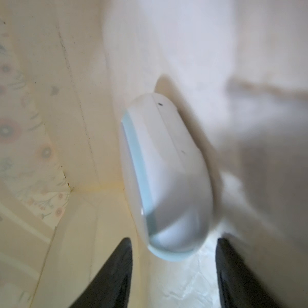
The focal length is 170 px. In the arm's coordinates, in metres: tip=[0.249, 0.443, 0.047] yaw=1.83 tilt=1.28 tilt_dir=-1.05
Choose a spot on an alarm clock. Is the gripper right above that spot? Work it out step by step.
Alarm clock: at (167, 173)
Spot straight below the gripper: (219, 233)
Offset right in the picture ≈ -0.015 m
Offset up in the picture ≈ 0.042 m
Picture right, in the arm's axes = (cos(yaw), sin(yaw)) = (cos(1.83), sin(1.83)) = (-0.256, 0.967)
Picture up, in the arm's axes = (-sin(yaw), cos(yaw)) = (-0.967, -0.256)
Move = offset right · picture right + offset up · picture up = -0.015 · (-0.256, 0.967) + 0.042 · (-0.967, -0.256) = (-0.037, -0.025) m
New position = tip + move = (0.249, 0.443) + (-0.037, -0.025) = (0.212, 0.418) m
Length of the move = √((-0.037)² + (-0.025)²) = 0.045 m
Lined up (within 0.02 m)? 0.045 ≥ 0.02, so no
